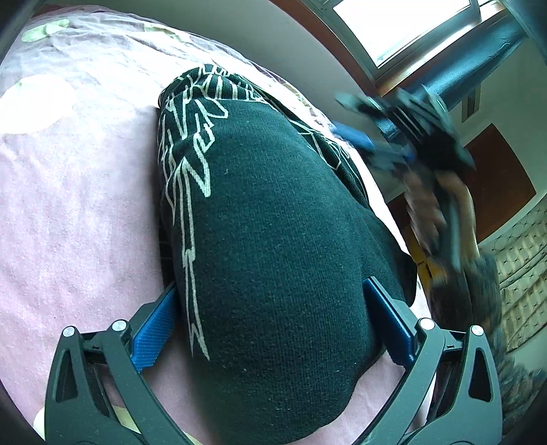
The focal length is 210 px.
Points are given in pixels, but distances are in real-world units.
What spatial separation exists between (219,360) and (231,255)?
1.59 inches

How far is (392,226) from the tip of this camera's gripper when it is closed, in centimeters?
56.6

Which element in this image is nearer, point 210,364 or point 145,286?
point 210,364

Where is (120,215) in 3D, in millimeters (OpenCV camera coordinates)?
(-89, -4, 99)

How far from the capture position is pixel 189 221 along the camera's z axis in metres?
0.08

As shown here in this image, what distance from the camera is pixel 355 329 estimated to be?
0.240 feet

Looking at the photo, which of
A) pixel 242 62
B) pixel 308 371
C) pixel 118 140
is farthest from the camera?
pixel 242 62

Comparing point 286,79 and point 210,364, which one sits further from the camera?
point 286,79

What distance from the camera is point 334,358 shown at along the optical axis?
65 mm

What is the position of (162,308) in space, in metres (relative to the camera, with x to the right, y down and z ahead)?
(-0.050, 0.039, 0.080)

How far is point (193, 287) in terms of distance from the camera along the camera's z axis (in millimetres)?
74

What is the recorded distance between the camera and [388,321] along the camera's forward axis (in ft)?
0.25

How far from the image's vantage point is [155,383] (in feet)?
0.22

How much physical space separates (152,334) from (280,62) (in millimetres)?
770

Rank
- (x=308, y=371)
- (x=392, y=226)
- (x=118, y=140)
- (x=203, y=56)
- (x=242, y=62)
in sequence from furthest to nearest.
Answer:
(x=392, y=226), (x=242, y=62), (x=203, y=56), (x=118, y=140), (x=308, y=371)

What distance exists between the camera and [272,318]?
6.6 cm

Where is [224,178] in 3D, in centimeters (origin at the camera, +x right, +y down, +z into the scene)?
(-2.0, -1.8, 8.5)

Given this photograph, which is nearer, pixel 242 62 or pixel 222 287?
pixel 222 287

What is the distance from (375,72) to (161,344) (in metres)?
1.19

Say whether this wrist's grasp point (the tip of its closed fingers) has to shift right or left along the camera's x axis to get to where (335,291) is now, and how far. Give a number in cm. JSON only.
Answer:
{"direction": "right", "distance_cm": 2.4}

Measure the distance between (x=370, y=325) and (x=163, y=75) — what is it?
0.31 m

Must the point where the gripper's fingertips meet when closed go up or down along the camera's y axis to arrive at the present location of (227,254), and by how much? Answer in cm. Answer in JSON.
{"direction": "up", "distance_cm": 2.3}

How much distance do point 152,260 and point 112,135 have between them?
100 mm

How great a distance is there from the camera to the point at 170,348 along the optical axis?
0.08 metres

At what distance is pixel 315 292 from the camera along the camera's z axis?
72 millimetres

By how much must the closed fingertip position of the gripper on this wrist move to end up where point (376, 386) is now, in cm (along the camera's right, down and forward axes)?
(11.3, 14.2, 2.3)

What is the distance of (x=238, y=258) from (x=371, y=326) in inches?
2.91
